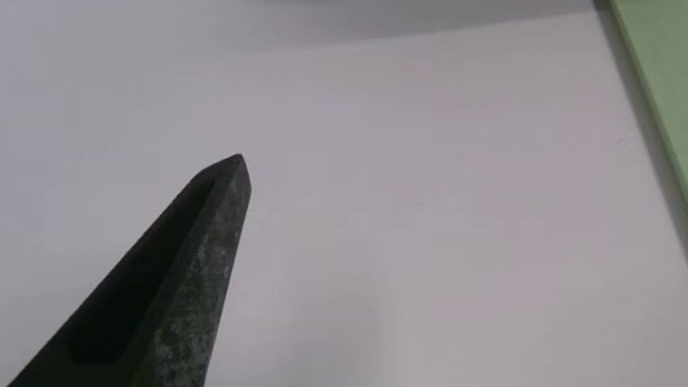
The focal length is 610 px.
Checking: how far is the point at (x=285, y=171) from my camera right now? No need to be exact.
around 365 mm

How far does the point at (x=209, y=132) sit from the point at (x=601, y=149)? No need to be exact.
around 235 mm

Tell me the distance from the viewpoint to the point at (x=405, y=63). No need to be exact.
around 391 mm

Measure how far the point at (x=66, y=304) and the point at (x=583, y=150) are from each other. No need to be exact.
around 296 mm

